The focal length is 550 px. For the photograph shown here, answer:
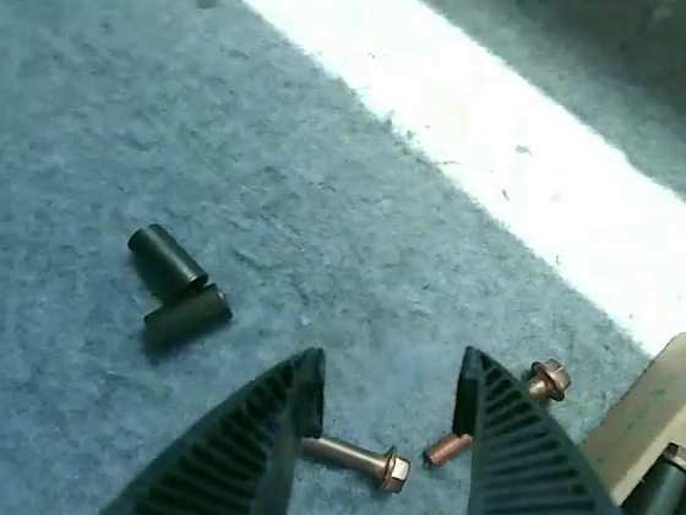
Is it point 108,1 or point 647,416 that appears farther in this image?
point 108,1

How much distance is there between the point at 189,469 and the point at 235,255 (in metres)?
0.181

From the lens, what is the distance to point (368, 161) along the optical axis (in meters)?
0.287

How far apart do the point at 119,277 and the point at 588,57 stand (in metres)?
0.285

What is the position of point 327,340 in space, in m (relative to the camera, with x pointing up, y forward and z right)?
(-0.038, 0.257, -0.007)

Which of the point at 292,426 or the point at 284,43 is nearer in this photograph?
the point at 292,426

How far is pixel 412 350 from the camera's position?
25.9 cm

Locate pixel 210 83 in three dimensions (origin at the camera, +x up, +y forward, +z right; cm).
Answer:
(9.0, 29.2, -6.9)

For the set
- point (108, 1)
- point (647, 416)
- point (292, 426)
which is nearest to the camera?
point (292, 426)

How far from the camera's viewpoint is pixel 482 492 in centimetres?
8.4

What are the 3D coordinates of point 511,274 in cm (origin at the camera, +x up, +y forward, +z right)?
(-0.8, 27.6, 8.5)

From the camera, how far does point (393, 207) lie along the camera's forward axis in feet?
0.921

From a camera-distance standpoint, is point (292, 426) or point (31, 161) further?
point (31, 161)

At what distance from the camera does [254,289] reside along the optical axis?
26.1 centimetres

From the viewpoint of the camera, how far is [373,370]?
25.4 cm

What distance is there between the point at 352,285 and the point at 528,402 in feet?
0.538

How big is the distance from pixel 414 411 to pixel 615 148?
186 mm

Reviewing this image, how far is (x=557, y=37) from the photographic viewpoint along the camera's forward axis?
32.5 centimetres

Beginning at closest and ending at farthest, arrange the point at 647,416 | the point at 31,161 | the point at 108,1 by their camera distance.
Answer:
the point at 647,416, the point at 31,161, the point at 108,1

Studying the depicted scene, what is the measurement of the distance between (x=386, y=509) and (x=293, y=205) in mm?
146

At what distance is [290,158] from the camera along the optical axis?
28.4 cm

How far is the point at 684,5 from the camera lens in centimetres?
34.3

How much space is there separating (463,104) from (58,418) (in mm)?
249
